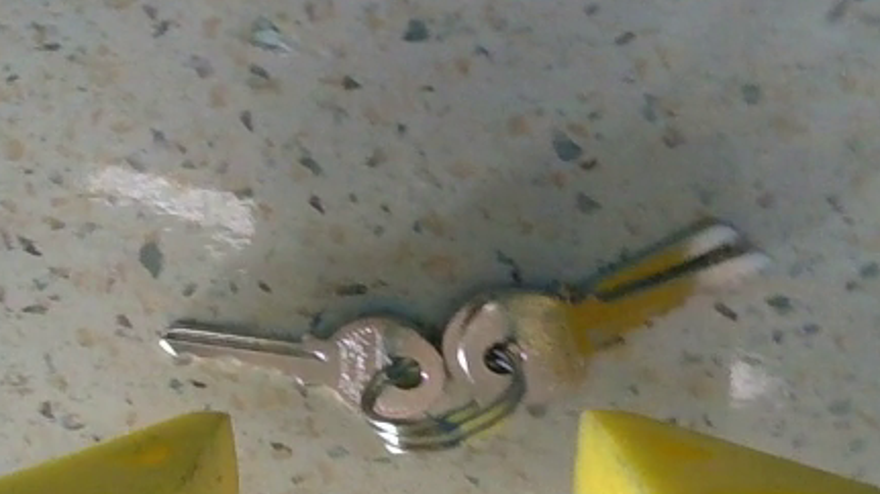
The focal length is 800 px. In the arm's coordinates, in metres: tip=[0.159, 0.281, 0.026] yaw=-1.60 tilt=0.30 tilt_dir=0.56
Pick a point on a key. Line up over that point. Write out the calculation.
Key: pixel (550, 331)
Going straight down, the gripper lands at: (423, 389)
Error right in the picture: about 0.017 m
Error up in the picture: about 0.009 m
Picture right, in the arm's axes = (cos(yaw), sin(yaw)) = (cos(-1.60), sin(-1.60)) = (-0.029, -1.000)
Picture up, in the arm's axes = (-sin(yaw), cos(yaw)) = (1.000, -0.029)
Move = error right * picture right + error up * picture up = 0.017 * (-0.029, -1.000) + 0.009 * (1.000, -0.029) = (0.009, -0.017) m
Goal = tip + move = (0.159, 0.281) + (0.009, -0.017) = (0.168, 0.264) m
Length of the move = sqrt(0.009^2 + (-0.017)^2) = 0.019 m
Lined up before the move (within 0.02 m)? 0.019 < 0.02, so yes
